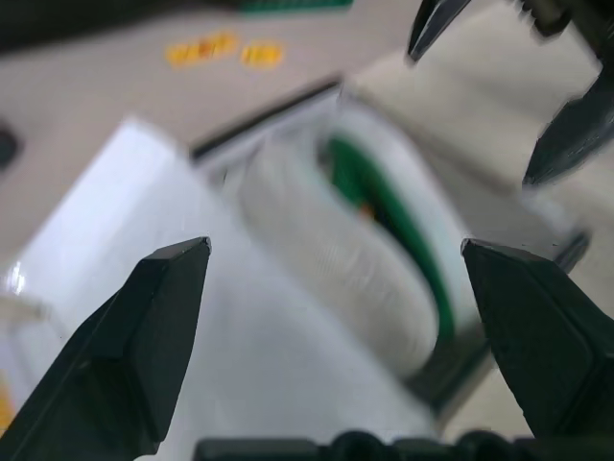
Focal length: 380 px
For this photo, is point 22,331 or point 289,61 closer to the camera?

point 22,331

Give an estimate of the distance between point 289,61 and point 591,100. (Unit: centimetres) Just the number.

28.9

Report the depth value at point 584,273. (Unit: centimetres) Just the number.

23.5

Using depth, how far is point 584,273 from point 22,331? (Unit: centimetres) Just the number.

34.2

